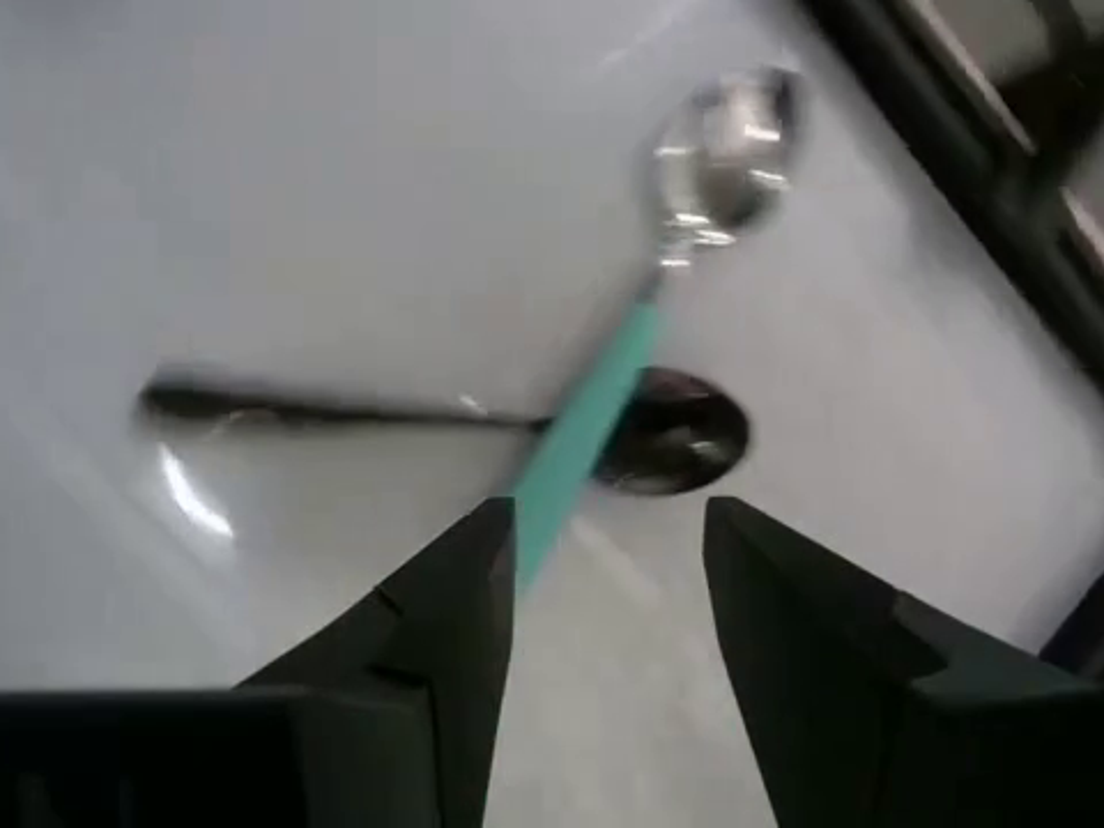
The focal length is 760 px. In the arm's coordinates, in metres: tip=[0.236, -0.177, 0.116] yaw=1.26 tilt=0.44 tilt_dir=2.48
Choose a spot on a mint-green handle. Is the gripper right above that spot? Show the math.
Mint-green handle: at (573, 440)
Going straight down, the gripper lands at: (532, 494)
Error right in the image: about 0.013 m
Error up in the image: about 0.017 m
Image right, in the arm's axes = (cos(yaw), sin(yaw)) = (cos(1.26), sin(1.26)) = (0.306, 0.952)
Image up, in the arm's axes = (-sin(yaw), cos(yaw)) = (-0.952, 0.306)
Move = error right * image right + error up * image up = 0.013 * (0.306, 0.952) + 0.017 * (-0.952, 0.306) = (-0.012, 0.018) m
Target = tip + move = (0.236, -0.177) + (-0.012, 0.018) = (0.224, -0.159) m
Length of the move = sqrt((-0.012)^2 + 0.018^2) = 0.022 m
Lined up (within 0.02 m)? 0.022 >= 0.02, so no
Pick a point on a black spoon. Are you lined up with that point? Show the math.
Black spoon: at (681, 435)
Going straight down, the gripper lands at: (532, 494)
Error right in the image: about 0.047 m
Error up in the image: about 0.018 m
Image right, in the arm's axes = (cos(yaw), sin(yaw)) = (cos(1.26), sin(1.26)) = (0.306, 0.952)
Image up, in the arm's axes = (-sin(yaw), cos(yaw)) = (-0.952, 0.306)
Move = error right * image right + error up * image up = 0.047 * (0.306, 0.952) + 0.018 * (-0.952, 0.306) = (-0.003, 0.050) m
Target = tip + move = (0.236, -0.177) + (-0.003, 0.050) = (0.233, -0.127) m
Length of the move = sqrt((-0.003)^2 + 0.050^2) = 0.050 m
Lined up (within 0.02 m)? 0.050 >= 0.02, so no
